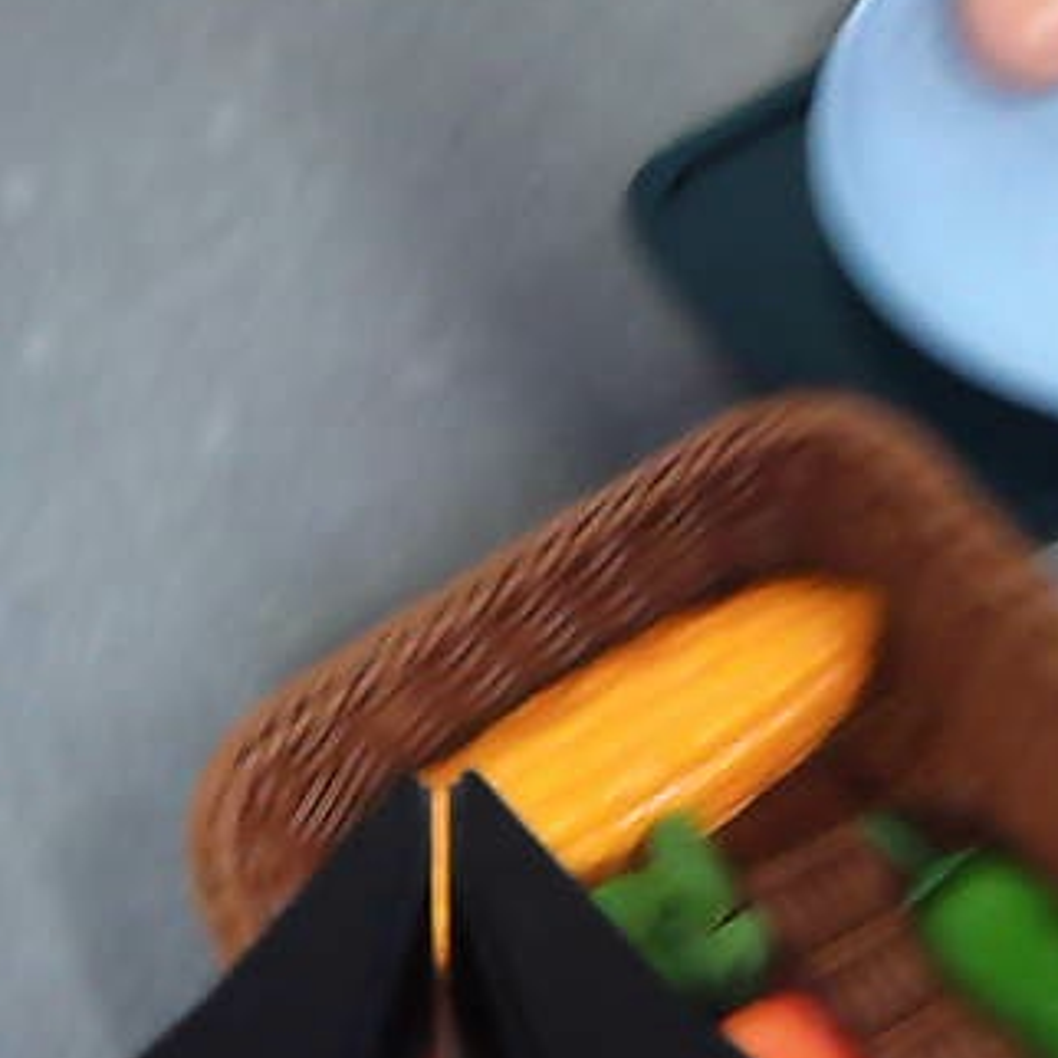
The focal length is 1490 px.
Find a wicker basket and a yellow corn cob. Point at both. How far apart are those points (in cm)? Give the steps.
Wicker basket: pixel (1003, 717), depth ≈ 33.7 cm
Yellow corn cob: pixel (691, 717), depth ≈ 33.8 cm
Gap across the image ≈ 7.0 cm
Depth gap = 33.8 - 33.7 = 0.1 cm
Distance = sqrt(gap across the image^2 + depth gap^2) = sqrt(7.0^2 + 0.1^2) = 7.0 cm
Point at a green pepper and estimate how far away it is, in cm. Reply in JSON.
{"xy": [1003, 938], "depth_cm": 31.0}
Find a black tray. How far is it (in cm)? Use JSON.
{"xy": [721, 208], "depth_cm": 45.8}
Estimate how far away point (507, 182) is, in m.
0.490
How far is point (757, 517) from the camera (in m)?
0.368
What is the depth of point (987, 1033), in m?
0.333
